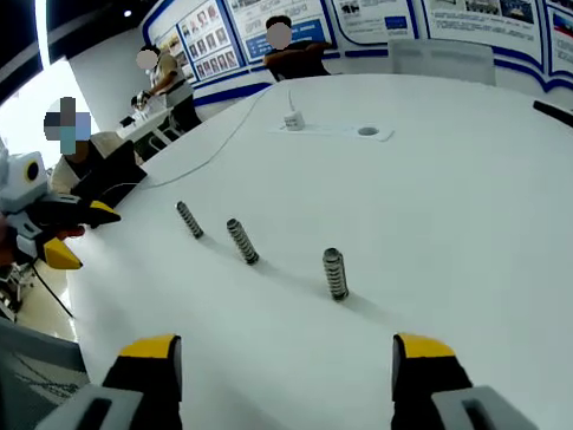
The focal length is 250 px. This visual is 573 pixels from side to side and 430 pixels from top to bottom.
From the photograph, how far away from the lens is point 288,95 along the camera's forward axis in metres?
0.833

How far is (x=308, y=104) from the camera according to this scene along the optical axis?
2.199 feet

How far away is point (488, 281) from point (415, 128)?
13.37 inches

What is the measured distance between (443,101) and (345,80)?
0.433m

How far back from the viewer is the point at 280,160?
43.9 centimetres

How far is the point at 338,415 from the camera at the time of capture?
0.131 m

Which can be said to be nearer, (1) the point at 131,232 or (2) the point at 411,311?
(2) the point at 411,311

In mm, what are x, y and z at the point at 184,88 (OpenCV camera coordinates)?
(-1031, -1298, 2146)

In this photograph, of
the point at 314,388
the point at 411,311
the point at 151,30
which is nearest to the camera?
the point at 314,388

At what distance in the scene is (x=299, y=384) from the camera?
0.519ft

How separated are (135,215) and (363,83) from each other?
31.39 inches

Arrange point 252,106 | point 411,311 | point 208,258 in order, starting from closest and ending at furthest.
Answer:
point 411,311
point 208,258
point 252,106

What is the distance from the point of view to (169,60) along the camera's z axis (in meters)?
1.864

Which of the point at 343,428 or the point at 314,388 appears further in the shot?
the point at 314,388

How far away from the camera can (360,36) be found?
1.627 meters

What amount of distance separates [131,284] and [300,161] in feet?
1.091

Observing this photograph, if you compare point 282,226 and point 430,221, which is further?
point 282,226

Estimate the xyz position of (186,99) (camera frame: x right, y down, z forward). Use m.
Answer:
(-1.023, -1.182, 2.201)

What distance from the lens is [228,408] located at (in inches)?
5.98

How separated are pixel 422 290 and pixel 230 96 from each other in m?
3.452

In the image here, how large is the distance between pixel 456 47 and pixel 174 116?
2.404 metres

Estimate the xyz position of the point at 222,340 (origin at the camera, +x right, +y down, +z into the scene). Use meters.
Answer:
(-0.059, 0.116, 0.204)

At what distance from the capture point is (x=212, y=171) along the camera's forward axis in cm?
49.1
